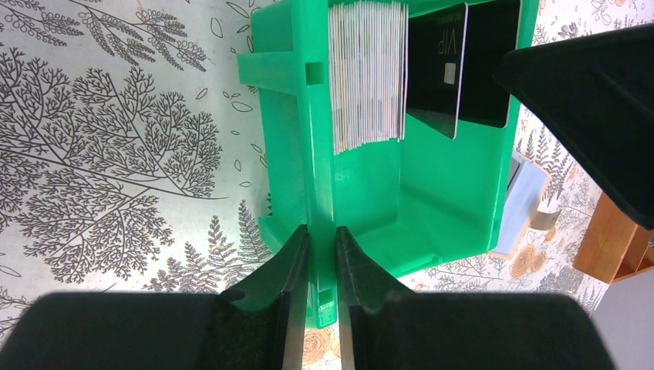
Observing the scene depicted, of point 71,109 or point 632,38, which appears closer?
point 632,38

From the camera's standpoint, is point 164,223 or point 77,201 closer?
point 77,201

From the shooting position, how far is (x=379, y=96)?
0.13 meters

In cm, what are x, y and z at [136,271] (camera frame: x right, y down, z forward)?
(-10.2, 4.4, 17.4)

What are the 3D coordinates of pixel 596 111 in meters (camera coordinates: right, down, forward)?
(0.094, -0.027, 0.115)

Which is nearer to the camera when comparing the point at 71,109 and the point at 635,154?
the point at 635,154

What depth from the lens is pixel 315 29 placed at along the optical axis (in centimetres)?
10.3

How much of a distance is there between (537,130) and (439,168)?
184 mm

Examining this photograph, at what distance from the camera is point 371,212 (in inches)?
9.04

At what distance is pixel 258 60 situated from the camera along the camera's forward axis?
137mm

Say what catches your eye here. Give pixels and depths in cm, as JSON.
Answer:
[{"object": "tray", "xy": [320, 155], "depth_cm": 11.6}]

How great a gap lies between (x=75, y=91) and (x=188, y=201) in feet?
0.23

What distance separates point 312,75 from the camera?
0.350ft

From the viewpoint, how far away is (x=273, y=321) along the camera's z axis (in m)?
0.05

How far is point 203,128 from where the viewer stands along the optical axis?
16.8 centimetres

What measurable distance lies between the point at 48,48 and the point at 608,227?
0.60 meters

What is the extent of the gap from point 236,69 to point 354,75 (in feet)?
0.24

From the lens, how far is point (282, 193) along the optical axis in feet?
0.58
